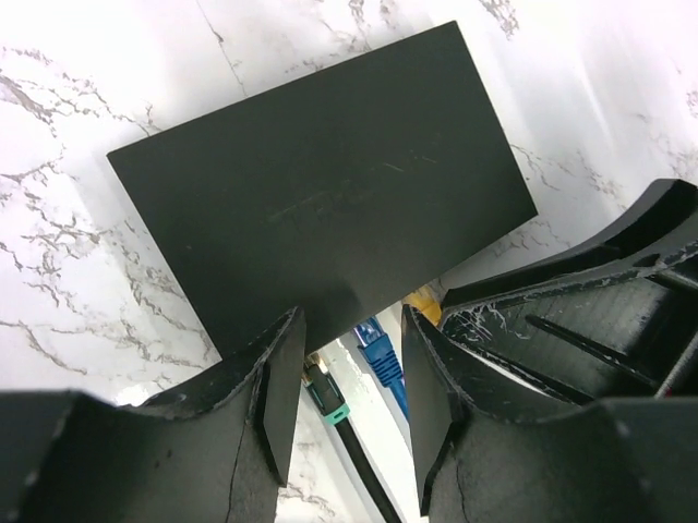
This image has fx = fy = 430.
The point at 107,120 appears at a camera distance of 0.169 m.
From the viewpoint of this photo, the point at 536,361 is 0.171 m away.
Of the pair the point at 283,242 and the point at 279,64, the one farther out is the point at 279,64.
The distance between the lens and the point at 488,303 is 0.173 m.
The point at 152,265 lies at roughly 0.173 m from the camera.
